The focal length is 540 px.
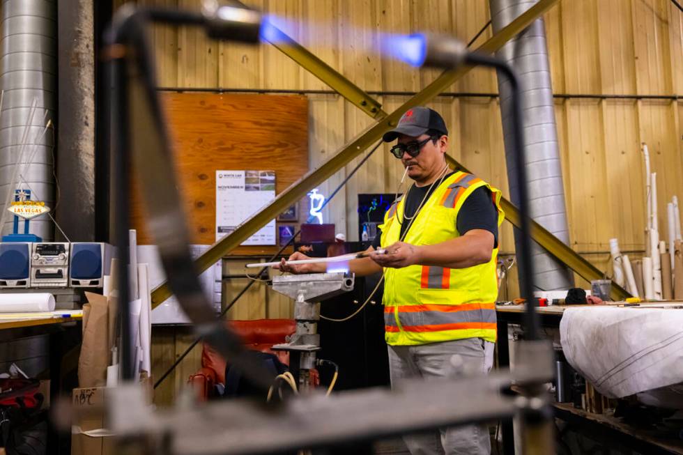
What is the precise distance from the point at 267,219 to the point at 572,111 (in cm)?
330

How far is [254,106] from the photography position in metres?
4.83

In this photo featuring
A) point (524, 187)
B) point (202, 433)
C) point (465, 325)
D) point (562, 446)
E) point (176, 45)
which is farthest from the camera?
point (176, 45)

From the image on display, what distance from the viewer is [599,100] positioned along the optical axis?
5320 millimetres

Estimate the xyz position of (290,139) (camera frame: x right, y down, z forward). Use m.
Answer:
(-0.45, -0.79, 4.83)

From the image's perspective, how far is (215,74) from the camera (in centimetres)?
489

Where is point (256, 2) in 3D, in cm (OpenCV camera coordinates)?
(-79, -211, 505)

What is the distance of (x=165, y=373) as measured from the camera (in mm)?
4426

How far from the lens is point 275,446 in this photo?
1.51 ft

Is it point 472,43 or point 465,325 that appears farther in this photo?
point 472,43

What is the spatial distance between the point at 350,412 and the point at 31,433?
138 inches

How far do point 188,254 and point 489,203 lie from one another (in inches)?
63.2

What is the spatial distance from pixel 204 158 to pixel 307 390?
3380 millimetres

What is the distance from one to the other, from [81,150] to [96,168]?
16.5 inches

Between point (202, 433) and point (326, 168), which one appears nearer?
point (202, 433)

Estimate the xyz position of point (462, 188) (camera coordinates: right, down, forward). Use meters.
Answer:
(0.44, -0.14, 1.95)

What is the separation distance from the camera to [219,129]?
4.77 m

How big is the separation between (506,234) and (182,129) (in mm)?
3065

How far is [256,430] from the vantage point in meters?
0.49

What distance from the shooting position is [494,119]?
5.16m

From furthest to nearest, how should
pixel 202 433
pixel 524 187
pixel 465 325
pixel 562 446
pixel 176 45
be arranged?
pixel 176 45 > pixel 562 446 > pixel 465 325 > pixel 524 187 > pixel 202 433

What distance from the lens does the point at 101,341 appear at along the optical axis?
265cm

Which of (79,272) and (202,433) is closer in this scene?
(202,433)
